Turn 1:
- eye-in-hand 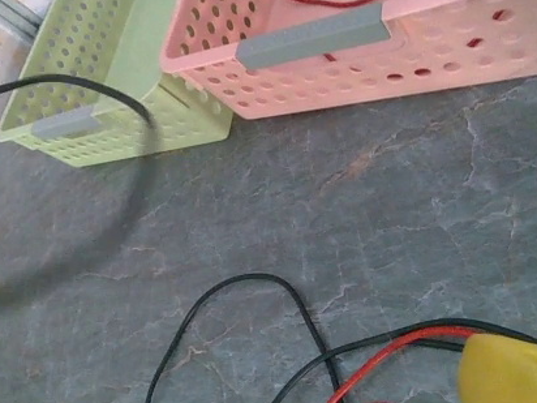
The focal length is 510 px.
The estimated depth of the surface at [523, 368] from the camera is 3.2 in.
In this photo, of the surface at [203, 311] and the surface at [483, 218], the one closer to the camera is the surface at [483, 218].
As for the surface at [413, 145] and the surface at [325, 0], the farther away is the surface at [325, 0].
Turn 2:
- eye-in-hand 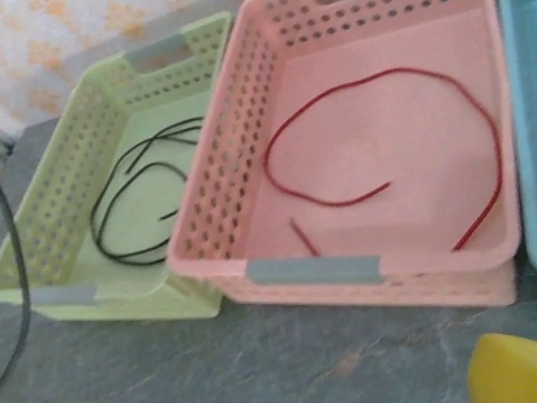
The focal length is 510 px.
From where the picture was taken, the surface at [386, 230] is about 14.8 in away.
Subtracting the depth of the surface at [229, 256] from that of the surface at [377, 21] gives 2.8 in.
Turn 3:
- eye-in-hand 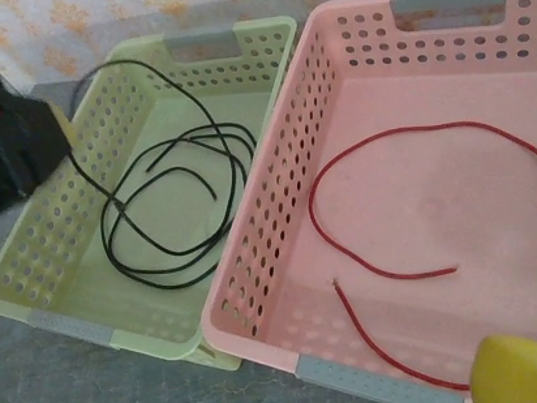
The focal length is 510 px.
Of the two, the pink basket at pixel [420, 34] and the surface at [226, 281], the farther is the pink basket at pixel [420, 34].
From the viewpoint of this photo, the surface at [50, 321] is 13.7 in away.
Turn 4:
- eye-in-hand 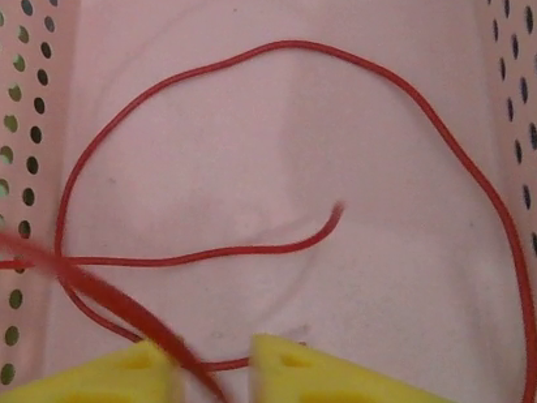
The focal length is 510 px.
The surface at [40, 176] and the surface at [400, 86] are 6.4 in apart.
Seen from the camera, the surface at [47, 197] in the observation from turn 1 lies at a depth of 19.4 in.
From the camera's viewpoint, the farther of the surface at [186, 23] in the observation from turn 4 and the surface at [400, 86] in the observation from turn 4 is the surface at [186, 23] in the observation from turn 4.
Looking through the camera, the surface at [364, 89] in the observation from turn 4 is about 8.2 in away.
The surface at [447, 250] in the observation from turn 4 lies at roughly 7.4 in from the camera.
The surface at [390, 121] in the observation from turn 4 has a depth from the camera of 8.0 in.
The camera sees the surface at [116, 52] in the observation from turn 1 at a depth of 20.5 in.
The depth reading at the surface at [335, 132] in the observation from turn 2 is 17.6 in.
